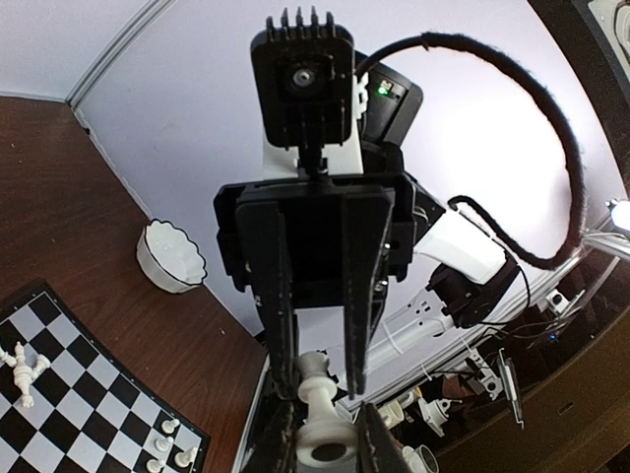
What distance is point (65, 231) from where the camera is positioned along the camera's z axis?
0.38m

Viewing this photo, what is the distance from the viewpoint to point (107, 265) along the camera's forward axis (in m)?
0.42

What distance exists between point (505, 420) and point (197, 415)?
9.323ft

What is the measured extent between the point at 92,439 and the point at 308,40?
35.6 cm

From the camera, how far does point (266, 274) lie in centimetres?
12.2

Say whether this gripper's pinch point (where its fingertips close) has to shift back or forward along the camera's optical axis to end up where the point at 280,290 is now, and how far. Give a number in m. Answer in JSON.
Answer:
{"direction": "forward", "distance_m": 0.025}

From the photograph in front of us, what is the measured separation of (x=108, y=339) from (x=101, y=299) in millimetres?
61

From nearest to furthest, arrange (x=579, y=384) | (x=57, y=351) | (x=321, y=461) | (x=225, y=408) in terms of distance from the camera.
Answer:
(x=321, y=461) → (x=57, y=351) → (x=225, y=408) → (x=579, y=384)

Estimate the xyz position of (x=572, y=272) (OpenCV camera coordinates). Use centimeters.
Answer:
(60.5, 6.4, 65.2)

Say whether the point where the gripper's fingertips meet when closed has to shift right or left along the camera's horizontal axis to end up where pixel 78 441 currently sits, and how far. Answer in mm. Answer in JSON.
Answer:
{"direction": "left", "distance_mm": 228}

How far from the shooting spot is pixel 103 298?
0.38 m

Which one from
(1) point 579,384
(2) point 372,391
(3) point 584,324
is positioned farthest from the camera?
(3) point 584,324

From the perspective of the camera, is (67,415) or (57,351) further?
(57,351)

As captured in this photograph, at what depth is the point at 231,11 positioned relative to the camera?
546 mm

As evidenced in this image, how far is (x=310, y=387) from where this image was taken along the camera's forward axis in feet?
0.33

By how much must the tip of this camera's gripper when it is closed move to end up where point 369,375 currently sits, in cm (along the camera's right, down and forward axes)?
(10.5, 25.0, 63.6)

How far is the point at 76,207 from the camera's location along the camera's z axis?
419 millimetres

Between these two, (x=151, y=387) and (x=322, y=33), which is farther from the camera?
(x=151, y=387)

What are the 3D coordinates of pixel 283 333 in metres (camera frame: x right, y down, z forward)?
(-0.014, 0.030, 0.109)

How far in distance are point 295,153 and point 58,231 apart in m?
0.41

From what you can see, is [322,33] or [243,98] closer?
[322,33]

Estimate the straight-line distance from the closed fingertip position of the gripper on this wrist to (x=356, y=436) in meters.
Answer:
0.01

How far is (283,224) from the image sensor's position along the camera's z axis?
136 millimetres

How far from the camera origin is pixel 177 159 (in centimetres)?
61.8

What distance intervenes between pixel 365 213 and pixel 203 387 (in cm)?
42.0

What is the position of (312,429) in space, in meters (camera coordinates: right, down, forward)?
(-0.003, 0.049, 0.080)

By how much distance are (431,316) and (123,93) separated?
74.7 centimetres
